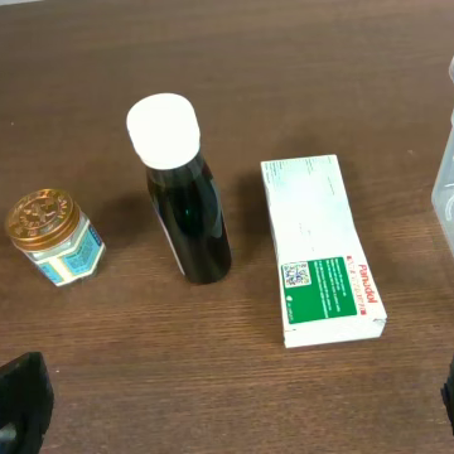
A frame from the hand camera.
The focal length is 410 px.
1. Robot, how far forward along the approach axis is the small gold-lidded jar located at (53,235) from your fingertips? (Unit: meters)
Around 0.130 meters
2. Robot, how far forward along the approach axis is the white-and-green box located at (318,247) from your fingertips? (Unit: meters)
Around 0.126 meters
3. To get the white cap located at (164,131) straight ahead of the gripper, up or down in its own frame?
Up
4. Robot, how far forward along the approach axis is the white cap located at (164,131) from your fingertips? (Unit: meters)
Around 0.103 meters
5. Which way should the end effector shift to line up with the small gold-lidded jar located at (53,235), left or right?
Left
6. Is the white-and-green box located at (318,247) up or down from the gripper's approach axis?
Down
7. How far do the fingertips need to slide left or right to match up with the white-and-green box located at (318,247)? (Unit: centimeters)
Right 3.6 centimeters
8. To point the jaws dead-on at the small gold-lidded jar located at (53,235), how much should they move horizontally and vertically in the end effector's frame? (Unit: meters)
Left 0.109 meters / down 0.031 meters
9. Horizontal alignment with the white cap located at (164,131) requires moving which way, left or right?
Left
